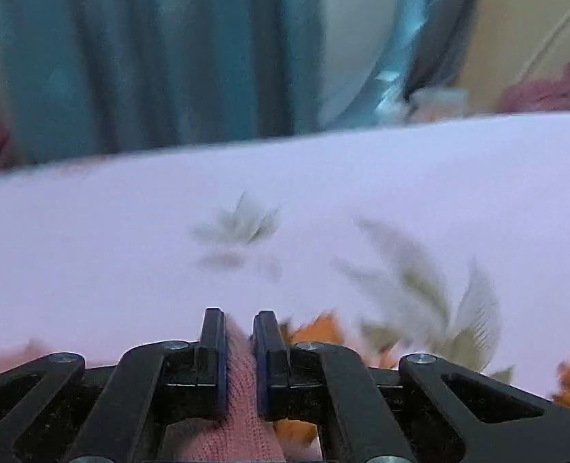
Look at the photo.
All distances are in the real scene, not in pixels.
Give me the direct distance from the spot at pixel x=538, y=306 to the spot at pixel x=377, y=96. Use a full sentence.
The spot at pixel x=538, y=306 and the spot at pixel x=377, y=96 are 94.3 cm apart.
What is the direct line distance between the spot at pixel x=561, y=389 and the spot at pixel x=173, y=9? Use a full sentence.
Measured point to point, the spot at pixel x=561, y=389 and the spot at pixel x=173, y=9 are 108.7 cm apart.
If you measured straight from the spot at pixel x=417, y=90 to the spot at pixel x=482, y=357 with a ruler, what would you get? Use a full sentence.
The spot at pixel x=482, y=357 lies at a distance from the spot at pixel x=417, y=90 of about 95.7 cm.
